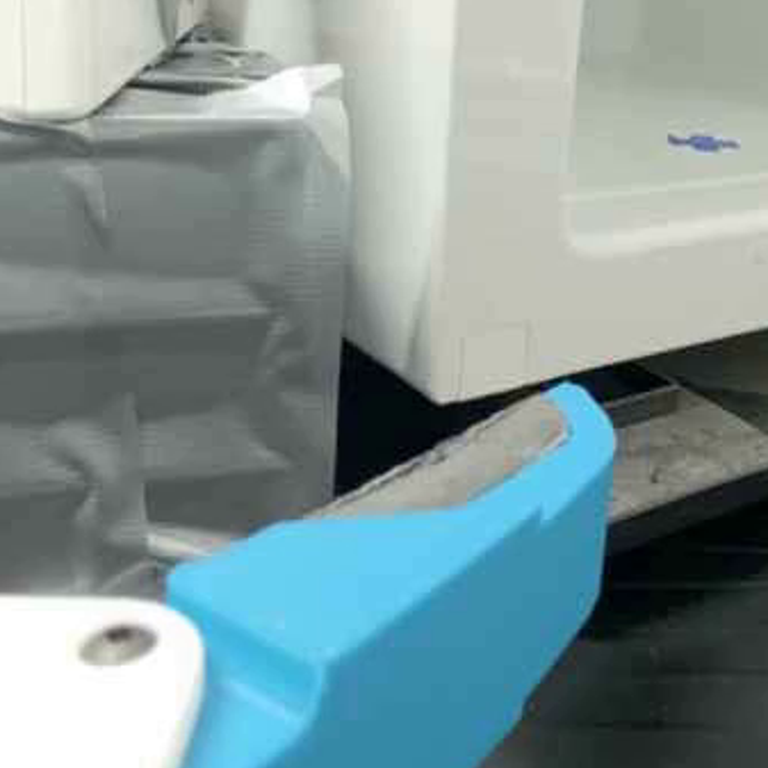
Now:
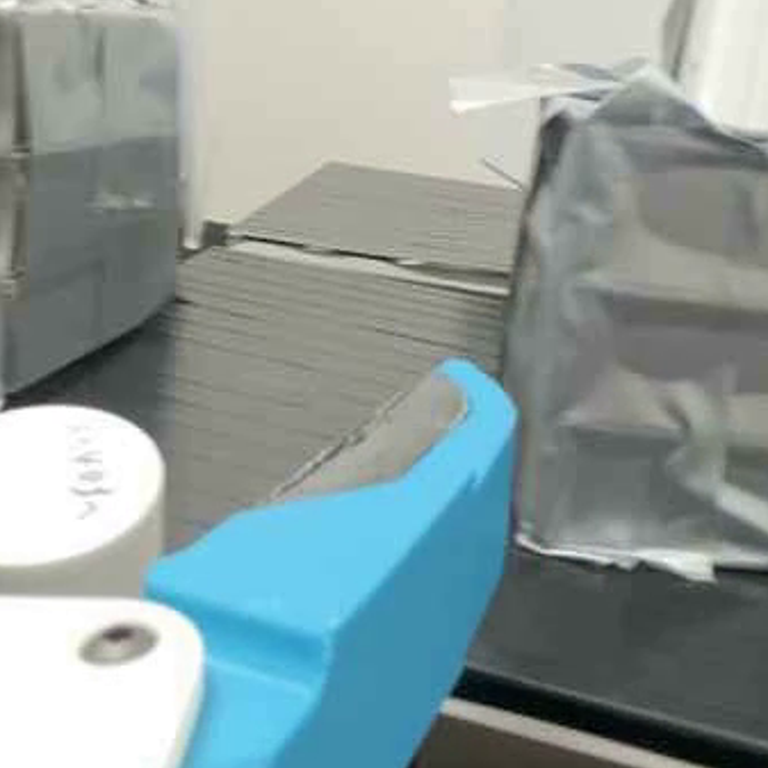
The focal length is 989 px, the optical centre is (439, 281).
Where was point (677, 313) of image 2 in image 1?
[33, 344]
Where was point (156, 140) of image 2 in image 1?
out of view
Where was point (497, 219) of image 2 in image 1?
hidden
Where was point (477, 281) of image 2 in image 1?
hidden
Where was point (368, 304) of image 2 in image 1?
out of view
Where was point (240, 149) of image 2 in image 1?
out of view
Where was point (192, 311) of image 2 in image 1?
out of view
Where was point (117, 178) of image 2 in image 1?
out of view
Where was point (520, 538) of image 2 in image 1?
out of view
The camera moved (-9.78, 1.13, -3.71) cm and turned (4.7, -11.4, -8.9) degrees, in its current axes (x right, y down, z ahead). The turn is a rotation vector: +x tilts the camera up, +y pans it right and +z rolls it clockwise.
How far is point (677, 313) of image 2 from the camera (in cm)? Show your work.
In image 1: (33, 344)
Lens distortion: small
With the camera's turn undone = (33, 344) rotated by (-4.7, 11.4, 8.9) degrees = (235, 374)
Shift in x = 235 − 677 = -442 px
Pixels from centre = 235 − 439 = -204 px
Depth = (focal length × move right − pixels from centre × move ahead) / shift = (989 × (-9.78) − (-204) × (-3.71)) / (-442) = (-9672.42 − 756.84) / (-442) = -10429.26 / (-442) = 23.6 cm
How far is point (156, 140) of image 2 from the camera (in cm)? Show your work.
In image 1: out of view, so can't triangulate
Depth by eye ≈ 34.6 cm
